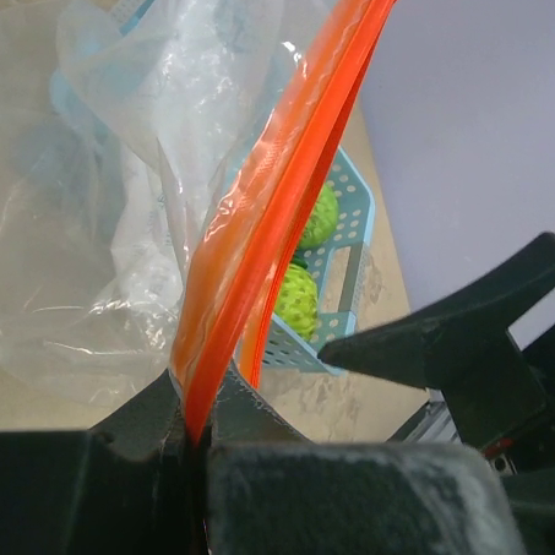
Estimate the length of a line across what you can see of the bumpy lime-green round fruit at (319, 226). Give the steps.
True span ~ 5.4 cm
Edges: (311, 247), (334, 194)
Span in pixels = sqrt((334 - 311)**2 + (247 - 194)**2) = 58 px
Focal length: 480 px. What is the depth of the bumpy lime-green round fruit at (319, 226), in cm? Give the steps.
Depth = focal length * true span / span in pixels = 480 * 5.4 / 58 = 44.7 cm
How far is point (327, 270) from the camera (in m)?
0.457
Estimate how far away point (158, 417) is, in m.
0.086
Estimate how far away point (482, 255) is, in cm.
67.0
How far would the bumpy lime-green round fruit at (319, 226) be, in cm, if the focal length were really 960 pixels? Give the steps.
Depth = focal length * true span / span in pixels = 960 * 5.4 / 58 = 89.4 cm
